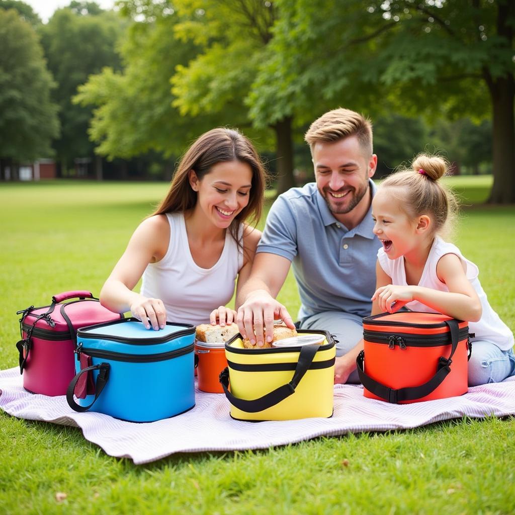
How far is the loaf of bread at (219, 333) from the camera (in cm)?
356.2
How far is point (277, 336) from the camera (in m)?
3.209
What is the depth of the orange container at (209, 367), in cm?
360.2
